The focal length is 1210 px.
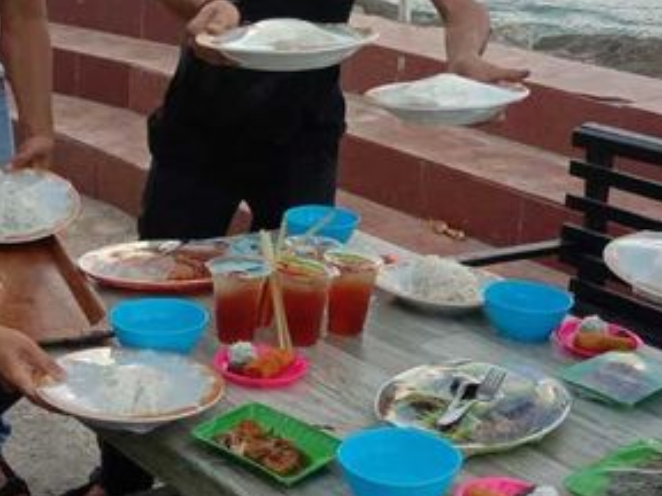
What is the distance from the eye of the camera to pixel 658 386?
214 cm

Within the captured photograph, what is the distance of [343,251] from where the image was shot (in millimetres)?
2547

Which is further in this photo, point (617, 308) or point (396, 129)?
point (396, 129)

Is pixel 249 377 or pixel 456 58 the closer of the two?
pixel 249 377

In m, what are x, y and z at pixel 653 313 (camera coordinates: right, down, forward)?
(0.86, 0.17, 3.27)

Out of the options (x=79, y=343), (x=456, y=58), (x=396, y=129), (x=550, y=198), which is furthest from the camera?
(x=396, y=129)

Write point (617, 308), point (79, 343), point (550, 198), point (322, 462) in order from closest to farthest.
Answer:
point (322, 462) < point (79, 343) < point (617, 308) < point (550, 198)

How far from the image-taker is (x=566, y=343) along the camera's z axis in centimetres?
234

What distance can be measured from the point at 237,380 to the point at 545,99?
3366 mm

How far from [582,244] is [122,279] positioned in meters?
1.40

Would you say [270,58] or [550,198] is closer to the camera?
[270,58]

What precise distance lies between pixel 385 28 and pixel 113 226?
5.98 feet

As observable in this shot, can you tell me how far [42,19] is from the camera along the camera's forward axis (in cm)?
310

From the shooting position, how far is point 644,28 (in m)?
18.9

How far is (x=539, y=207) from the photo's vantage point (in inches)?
180

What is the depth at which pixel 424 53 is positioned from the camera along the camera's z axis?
5544 mm

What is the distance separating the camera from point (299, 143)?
3.03m

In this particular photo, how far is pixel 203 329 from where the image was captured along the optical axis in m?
2.24

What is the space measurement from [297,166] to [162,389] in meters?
1.15

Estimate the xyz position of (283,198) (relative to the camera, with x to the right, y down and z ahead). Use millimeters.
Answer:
(-120, -127, 3069)

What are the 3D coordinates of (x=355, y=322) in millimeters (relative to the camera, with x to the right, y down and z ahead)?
(46, 141, 2345)

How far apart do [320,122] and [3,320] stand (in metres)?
1.11

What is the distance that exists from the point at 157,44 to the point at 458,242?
286cm
